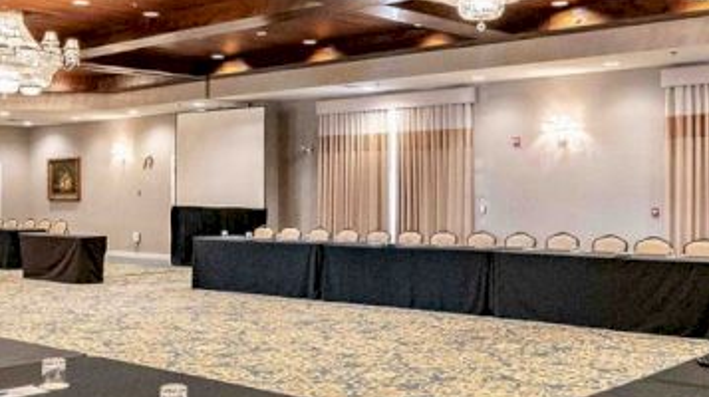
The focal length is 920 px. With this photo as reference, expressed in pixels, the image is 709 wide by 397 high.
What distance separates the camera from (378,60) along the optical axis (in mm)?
13161

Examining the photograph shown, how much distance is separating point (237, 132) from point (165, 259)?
3.21 metres

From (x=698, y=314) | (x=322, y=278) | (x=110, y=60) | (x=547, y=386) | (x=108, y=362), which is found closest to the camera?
(x=108, y=362)

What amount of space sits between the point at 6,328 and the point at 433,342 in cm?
418

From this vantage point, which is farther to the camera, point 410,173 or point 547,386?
point 410,173

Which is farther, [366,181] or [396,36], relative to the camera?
[366,181]

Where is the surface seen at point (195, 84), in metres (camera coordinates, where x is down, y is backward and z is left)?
(-1.98, -15.75, 2.77)

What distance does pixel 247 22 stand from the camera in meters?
9.58

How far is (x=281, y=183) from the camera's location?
1638cm

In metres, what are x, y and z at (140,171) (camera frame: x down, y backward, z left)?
(-0.55, -18.42, 4.38)

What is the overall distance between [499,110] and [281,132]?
441cm

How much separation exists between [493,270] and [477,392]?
12.0 ft

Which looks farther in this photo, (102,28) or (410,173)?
(410,173)

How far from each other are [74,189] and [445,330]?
13.0 meters

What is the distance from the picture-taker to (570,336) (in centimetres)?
861

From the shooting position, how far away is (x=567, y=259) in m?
9.26

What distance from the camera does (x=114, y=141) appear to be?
62.0 ft

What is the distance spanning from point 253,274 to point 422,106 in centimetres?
414

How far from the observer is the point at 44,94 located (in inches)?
668

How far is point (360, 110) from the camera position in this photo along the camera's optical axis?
15069 mm

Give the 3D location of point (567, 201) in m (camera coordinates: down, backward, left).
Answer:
(0.04, -12.92, -2.92)

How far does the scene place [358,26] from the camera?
472 inches

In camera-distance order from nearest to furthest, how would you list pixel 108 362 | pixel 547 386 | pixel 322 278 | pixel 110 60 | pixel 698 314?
pixel 108 362 < pixel 547 386 < pixel 698 314 < pixel 322 278 < pixel 110 60
